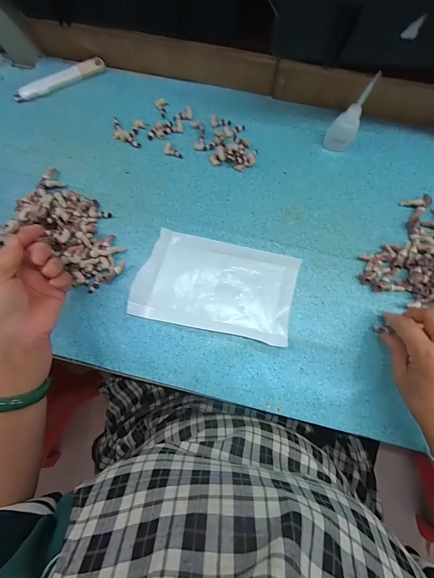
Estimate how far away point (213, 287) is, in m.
0.364
